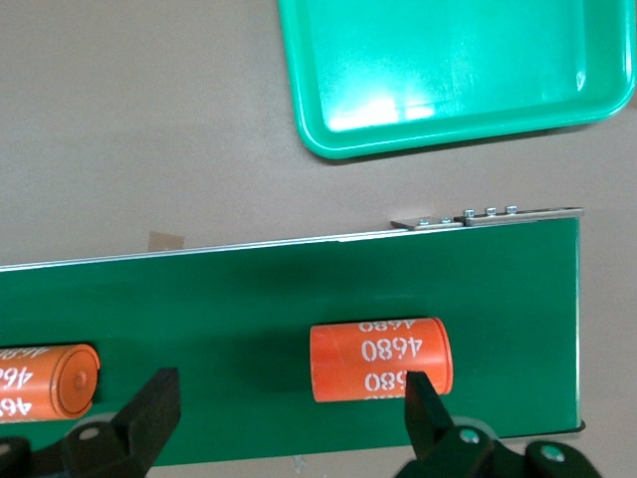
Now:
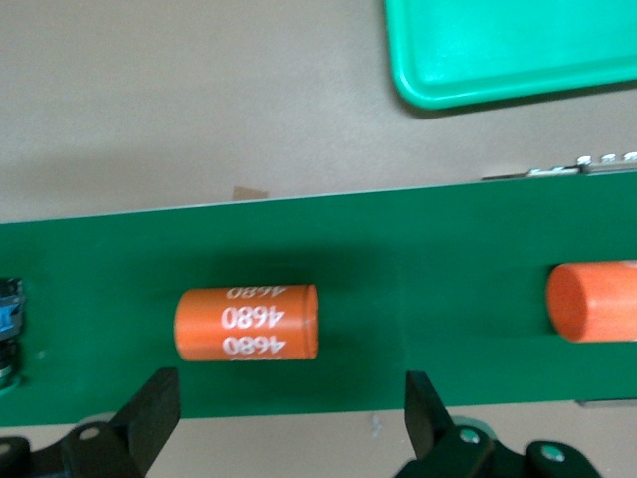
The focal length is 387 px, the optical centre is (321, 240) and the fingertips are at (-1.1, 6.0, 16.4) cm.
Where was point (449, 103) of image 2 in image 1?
[353, 153]
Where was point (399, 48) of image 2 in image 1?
[301, 102]
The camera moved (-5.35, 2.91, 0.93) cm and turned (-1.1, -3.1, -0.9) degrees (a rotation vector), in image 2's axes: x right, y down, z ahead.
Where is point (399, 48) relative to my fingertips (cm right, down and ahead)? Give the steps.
Match in image 1: (301, 102)
Lens distortion: small
Without the rotation = (301, 102) rotated by (1.1, 3.1, 0.9) degrees = (324, 94)
Disparity in x = 324 - 399 = -75 px
Pixels from centre = 324 - 321 = 3 px
Depth = (focal length × move right - pixels from centre × move ahead) / disparity = (387 × (-5.35) - 3 × 0.93) / (-75) = (-2070.45 - 2.79) / (-75) = -2073.24 / (-75) = 27.6 cm
Right of the camera ≈ 5.7 cm
Down from the camera ≈ -13.9 cm
Offset = (right, down, depth) - fingertips = (5.7, -13.9, 27.6) - (-1.1, 6.0, 16.4) = (6.8, -19.9, 11.2) cm
If I closed now, would that point be between the fingertips? no
